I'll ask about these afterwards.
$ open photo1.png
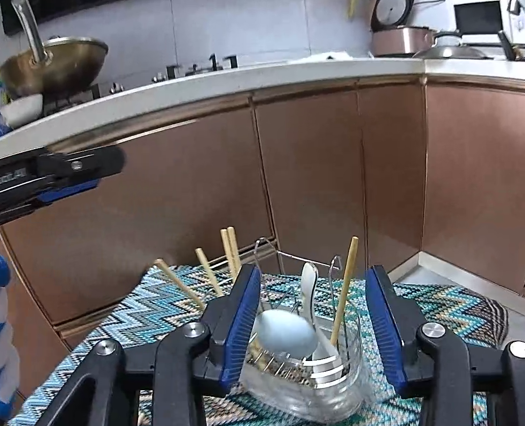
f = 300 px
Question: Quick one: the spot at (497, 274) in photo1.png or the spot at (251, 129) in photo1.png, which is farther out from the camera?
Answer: The spot at (497, 274) in photo1.png is the farther one.

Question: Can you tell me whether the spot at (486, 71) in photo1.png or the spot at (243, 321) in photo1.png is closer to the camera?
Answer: Should be the spot at (243, 321) in photo1.png.

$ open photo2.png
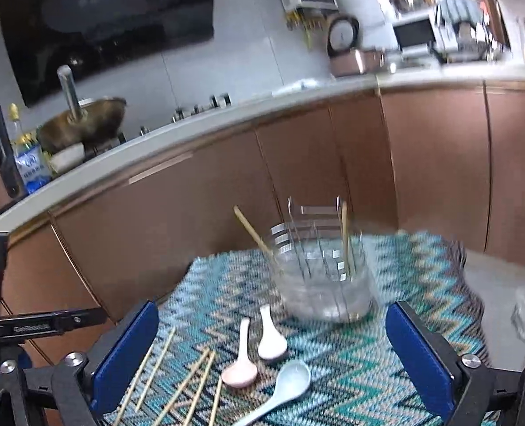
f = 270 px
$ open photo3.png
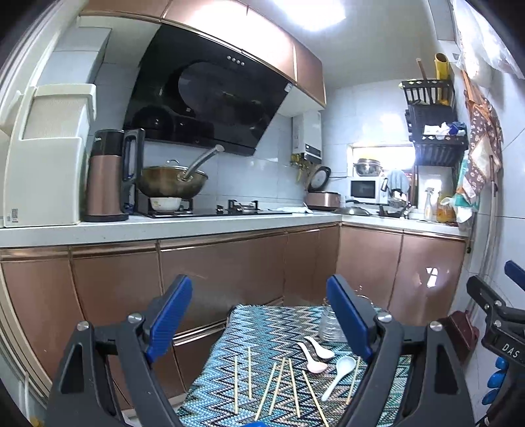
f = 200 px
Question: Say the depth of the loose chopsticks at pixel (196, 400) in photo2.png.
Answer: Around 0.309 meters.

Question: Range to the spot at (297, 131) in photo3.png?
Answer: Around 1.687 meters.

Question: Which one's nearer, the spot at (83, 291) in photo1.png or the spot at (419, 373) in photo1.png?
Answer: The spot at (419, 373) in photo1.png, I think.

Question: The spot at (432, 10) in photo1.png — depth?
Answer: The depth is 1.066 meters.

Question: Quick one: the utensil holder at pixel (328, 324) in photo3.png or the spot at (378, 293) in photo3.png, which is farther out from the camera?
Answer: The spot at (378, 293) in photo3.png, it's more distant.

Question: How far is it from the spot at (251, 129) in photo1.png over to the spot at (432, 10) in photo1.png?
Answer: Approximately 1.269 meters.

